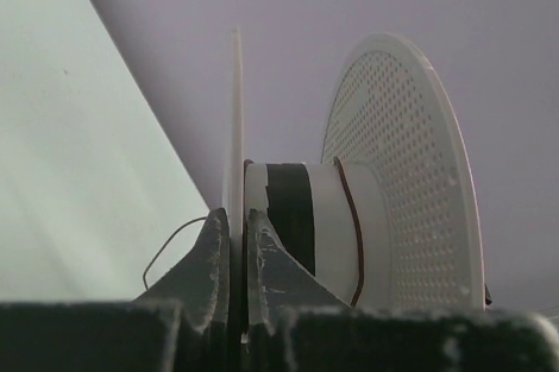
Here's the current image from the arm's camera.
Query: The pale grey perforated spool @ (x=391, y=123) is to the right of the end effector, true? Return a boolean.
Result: true
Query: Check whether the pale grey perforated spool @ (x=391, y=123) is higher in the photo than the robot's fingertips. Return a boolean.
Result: True.
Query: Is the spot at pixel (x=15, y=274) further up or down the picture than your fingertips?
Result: The spot at pixel (x=15, y=274) is further down in the picture.
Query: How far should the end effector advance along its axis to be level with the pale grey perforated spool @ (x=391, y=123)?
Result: That'd be 5.2 centimetres.
